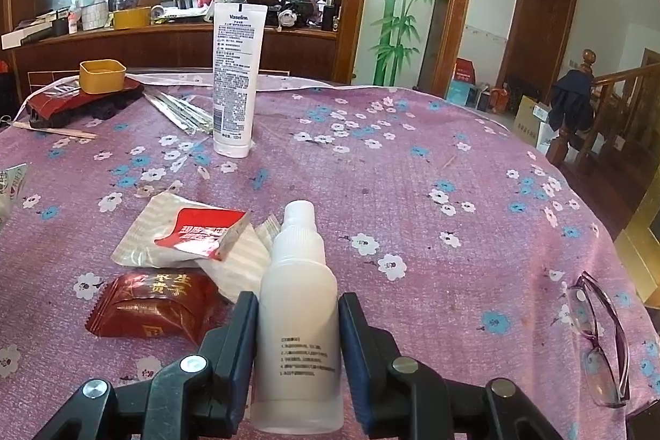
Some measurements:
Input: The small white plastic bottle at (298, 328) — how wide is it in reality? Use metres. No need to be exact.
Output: About 0.03 m, judging by the image.
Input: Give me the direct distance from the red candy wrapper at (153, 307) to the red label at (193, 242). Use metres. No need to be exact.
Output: They're about 0.05 m apart.
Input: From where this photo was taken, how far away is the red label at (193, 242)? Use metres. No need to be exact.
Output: Looks like 0.19 m.
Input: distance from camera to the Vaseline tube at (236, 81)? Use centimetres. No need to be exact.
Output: 30 cm, roughly.
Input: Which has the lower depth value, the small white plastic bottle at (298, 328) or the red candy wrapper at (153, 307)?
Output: Pretty sure it's the small white plastic bottle.
